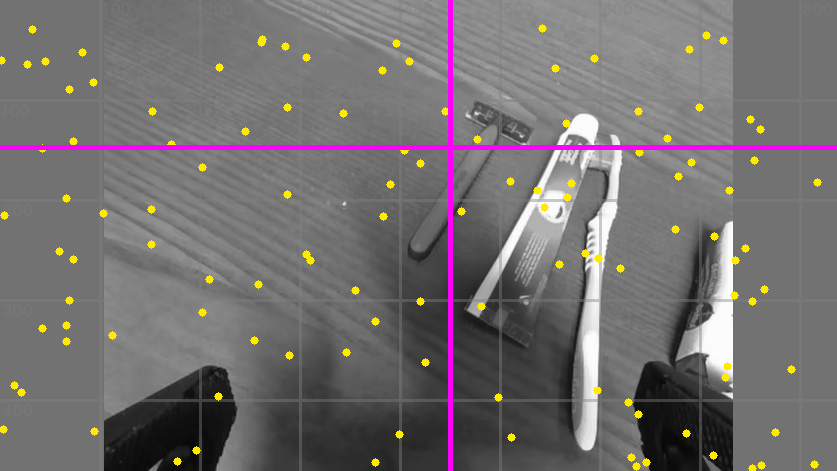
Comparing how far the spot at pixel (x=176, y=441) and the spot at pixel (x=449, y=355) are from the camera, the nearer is the spot at pixel (x=176, y=441).
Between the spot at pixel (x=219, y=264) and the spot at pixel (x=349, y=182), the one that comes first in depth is the spot at pixel (x=219, y=264).
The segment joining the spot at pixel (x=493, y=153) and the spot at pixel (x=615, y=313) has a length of 11.2 cm.
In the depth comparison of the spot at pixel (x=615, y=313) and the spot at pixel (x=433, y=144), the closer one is the spot at pixel (x=615, y=313).
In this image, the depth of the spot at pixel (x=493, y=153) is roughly 25.4 cm.
